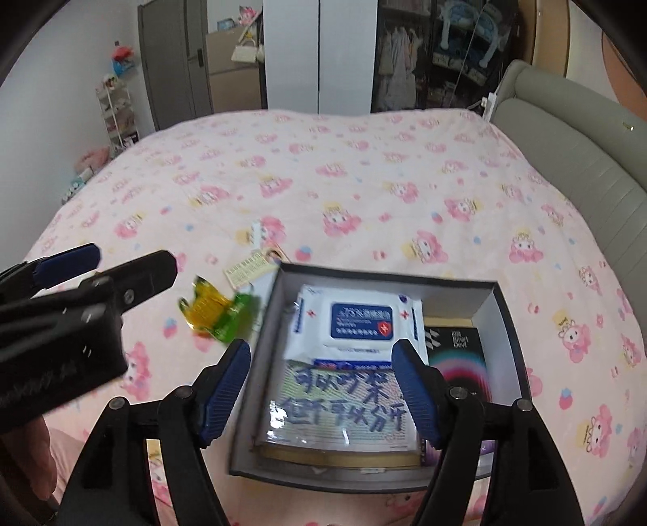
- The wipes pack at (360, 324) is how far from the dark booklet at (461, 352)? Reply in plain English.
- Around 5.7 inches, point to point.
- Give the depth of the lettered packet at (344, 405) relative to the camera. Reply in plain English.
- It's 9.6 inches away.
- Check if the pink bed at (364, 170) is closer to camera than the wipes pack at (360, 324). Write 1 for yes and 0 for no.
- 0
- i need the depth for the box at (481, 300)
Reply in plain English.
- Depth: 11.9 inches.
- quick q: the dark booklet at (461, 352) under 20 inches from the cam? Write 1 for yes and 0 for no.
- 1
